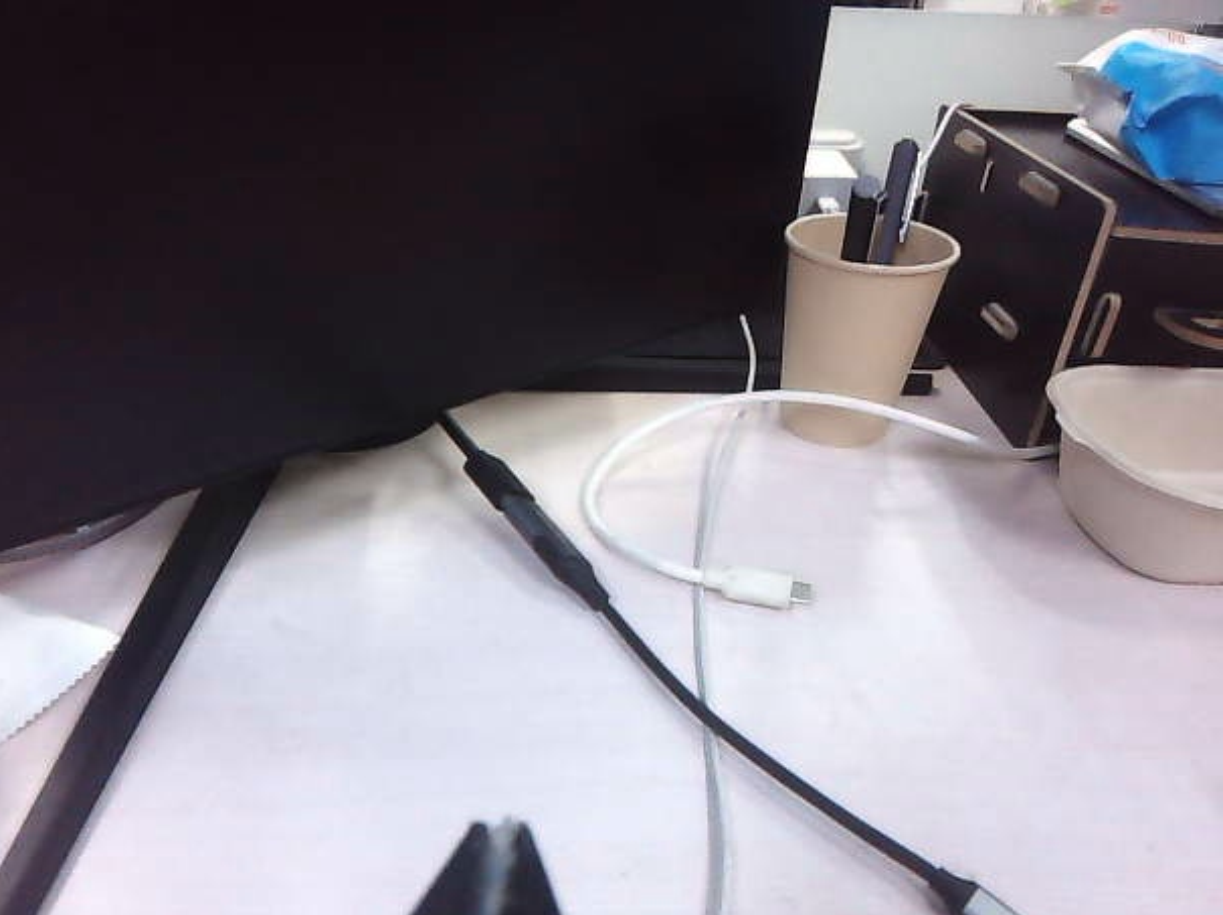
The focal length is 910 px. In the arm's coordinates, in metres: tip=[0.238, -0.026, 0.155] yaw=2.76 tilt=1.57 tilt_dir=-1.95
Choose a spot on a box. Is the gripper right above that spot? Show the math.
Box: pixel (1086, 267)
Spot straight below the gripper: below the picture
Gap right in the picture ≈ 0.213 m
Gap up in the picture ≈ 0.323 m
Picture right, in the arm's axes = (cos(yaw), sin(yaw)) = (cos(2.76), sin(2.76)) = (-0.928, 0.372)
Picture up, in the arm's axes = (-sin(yaw), cos(yaw)) = (-0.372, -0.928)
Move = gap right * picture right + gap up * picture up = 0.213 * (-0.928, 0.372) + 0.323 * (-0.372, -0.928) = (-0.318, -0.221) m
Target = tip + move = (0.238, -0.026) + (-0.318, -0.221) = (-0.080, -0.247) m
Distance to move = sqrt((-0.318)^2 + (-0.221)^2) = 0.387 m
Lined up (within 0.02 m)? 0.387 >= 0.02, so no
